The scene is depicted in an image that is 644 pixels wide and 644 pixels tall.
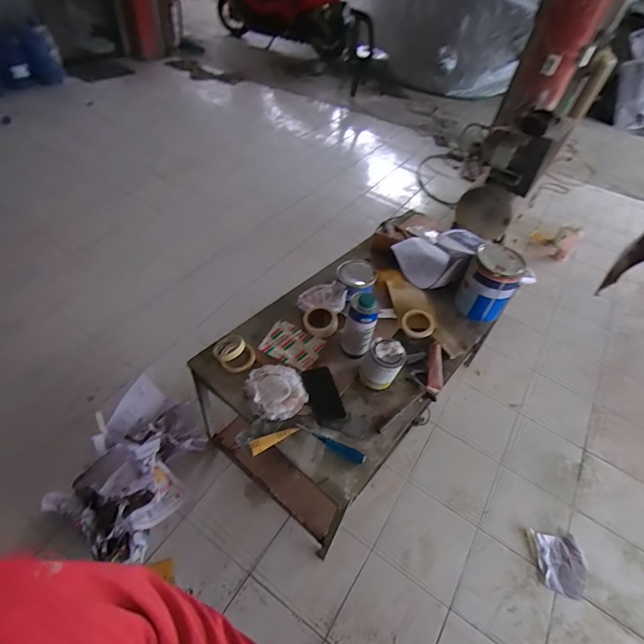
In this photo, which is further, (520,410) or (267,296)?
(267,296)

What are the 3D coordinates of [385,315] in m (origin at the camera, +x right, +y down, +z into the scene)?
(0.208, -0.022, 1.304)

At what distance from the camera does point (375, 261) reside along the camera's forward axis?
1525mm

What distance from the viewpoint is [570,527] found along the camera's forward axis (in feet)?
5.05

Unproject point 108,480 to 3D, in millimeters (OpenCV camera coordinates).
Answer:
(-654, 483, 1207)

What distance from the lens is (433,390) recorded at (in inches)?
44.78

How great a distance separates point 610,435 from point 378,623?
1353 mm

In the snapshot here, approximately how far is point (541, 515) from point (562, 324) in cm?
113.4

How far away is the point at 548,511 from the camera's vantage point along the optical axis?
154.8 cm

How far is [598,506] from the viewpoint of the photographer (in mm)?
1600

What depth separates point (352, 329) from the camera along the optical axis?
1.10 m

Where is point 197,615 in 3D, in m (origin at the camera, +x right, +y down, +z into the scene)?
(-0.120, 0.283, 0.382)

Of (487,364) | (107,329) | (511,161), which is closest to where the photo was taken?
(107,329)

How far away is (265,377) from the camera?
1082mm

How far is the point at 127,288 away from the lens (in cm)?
187.8

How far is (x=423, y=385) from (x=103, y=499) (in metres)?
1.09

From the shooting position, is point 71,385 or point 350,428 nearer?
point 350,428

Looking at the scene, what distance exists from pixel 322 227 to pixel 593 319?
1692mm

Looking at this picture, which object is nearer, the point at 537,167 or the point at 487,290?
the point at 487,290

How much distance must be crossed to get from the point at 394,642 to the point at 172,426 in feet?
3.56

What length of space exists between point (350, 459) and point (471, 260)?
75.2 centimetres

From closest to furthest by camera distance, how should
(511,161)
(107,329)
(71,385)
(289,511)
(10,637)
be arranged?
(10,637) → (289,511) → (71,385) → (107,329) → (511,161)

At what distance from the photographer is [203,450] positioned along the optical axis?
1.54 meters
